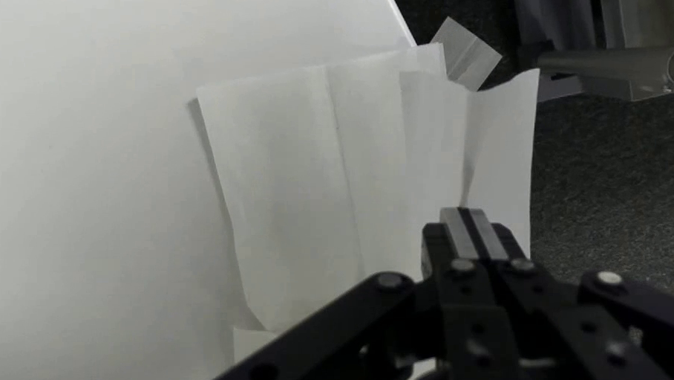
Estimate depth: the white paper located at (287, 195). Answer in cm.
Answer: Approx. 33.6 centimetres
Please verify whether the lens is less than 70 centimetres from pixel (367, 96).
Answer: Yes
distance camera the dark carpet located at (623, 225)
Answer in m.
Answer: Approx. 1.170 metres
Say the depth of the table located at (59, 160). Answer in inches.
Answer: Approx. 14.1 inches
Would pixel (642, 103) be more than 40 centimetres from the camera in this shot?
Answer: Yes
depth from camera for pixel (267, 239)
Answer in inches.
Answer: Approx. 13.6 inches
